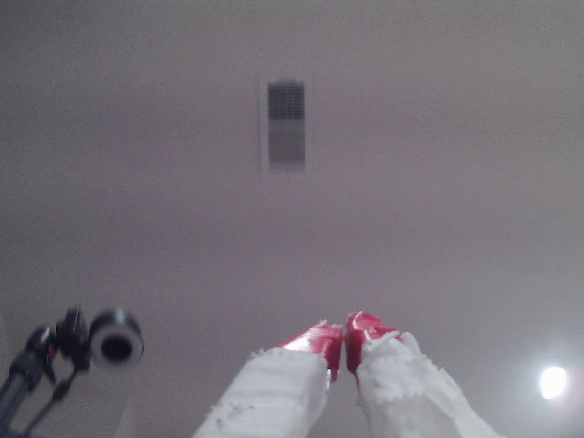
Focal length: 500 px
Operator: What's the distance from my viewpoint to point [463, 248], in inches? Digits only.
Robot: 41.9
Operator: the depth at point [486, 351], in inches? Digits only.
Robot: 44.9
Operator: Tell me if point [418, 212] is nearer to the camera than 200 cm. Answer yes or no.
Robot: yes
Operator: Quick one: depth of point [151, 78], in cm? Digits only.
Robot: 98.3
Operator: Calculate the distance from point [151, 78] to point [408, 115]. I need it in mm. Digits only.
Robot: 540
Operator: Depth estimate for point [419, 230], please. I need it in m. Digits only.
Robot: 1.058
